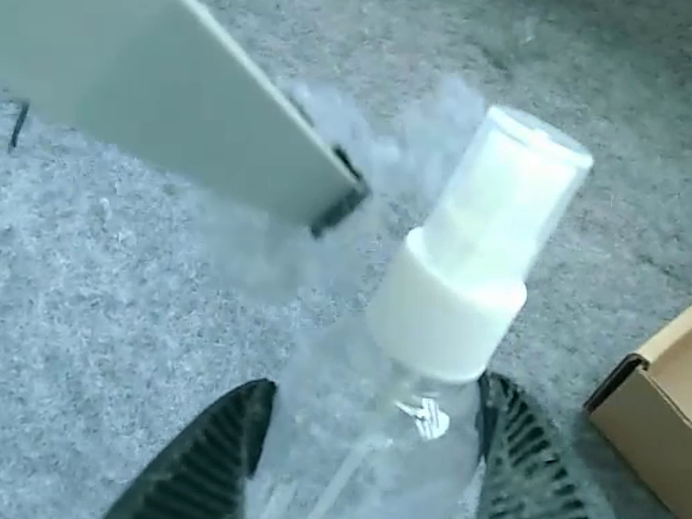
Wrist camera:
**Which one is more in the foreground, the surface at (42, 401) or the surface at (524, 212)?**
the surface at (524, 212)

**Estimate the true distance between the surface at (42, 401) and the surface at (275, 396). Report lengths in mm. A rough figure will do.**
117 millimetres

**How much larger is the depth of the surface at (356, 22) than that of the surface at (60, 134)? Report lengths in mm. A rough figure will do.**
65 millimetres

